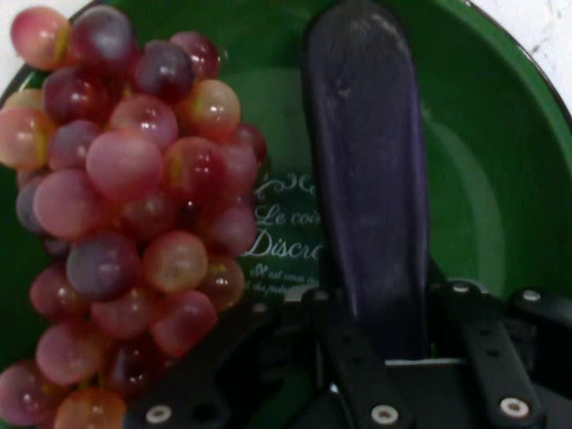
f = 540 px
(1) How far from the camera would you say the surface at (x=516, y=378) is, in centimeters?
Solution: About 10.3 centimetres.
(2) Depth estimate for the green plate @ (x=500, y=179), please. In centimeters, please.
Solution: That's 20.1 centimetres.
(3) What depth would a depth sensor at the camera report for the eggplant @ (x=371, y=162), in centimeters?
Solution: Maybe 17.0 centimetres.
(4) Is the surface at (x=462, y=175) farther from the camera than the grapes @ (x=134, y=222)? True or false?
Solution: true
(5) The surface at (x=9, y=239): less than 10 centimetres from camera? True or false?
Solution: false
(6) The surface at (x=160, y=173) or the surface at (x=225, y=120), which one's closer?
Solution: Should be the surface at (x=160, y=173).
